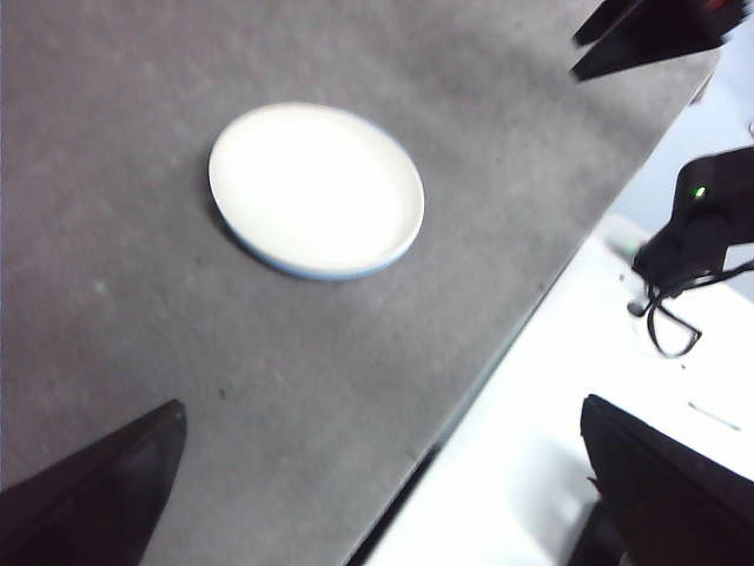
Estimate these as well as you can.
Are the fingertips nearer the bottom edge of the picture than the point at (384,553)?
No

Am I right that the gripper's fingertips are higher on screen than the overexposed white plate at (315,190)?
No

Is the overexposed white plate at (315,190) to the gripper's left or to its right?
Left

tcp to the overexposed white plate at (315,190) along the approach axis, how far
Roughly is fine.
0.42 m

